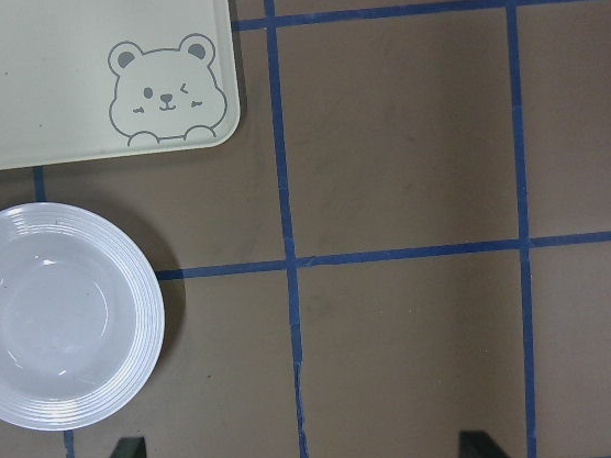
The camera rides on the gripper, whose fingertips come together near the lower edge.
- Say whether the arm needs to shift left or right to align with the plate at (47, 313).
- Left.
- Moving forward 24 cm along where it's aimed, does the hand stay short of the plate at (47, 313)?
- Yes.
